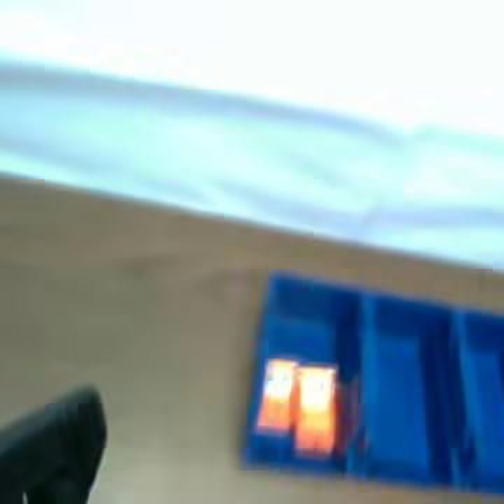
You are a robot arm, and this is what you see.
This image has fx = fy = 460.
> the orange box @ (318, 405), width
Use centimetres. Roughly is fine. Just the number.
4
